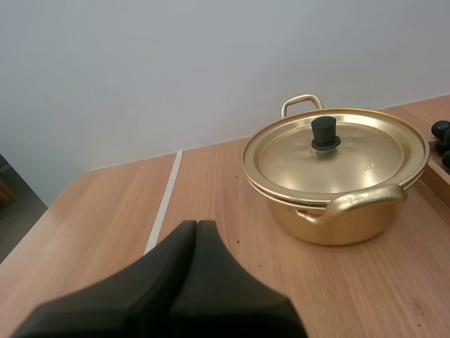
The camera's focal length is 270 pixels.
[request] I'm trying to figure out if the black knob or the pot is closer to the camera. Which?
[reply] pot
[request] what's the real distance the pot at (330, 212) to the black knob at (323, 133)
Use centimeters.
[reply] 8.7
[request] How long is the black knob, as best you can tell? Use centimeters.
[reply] 3.2
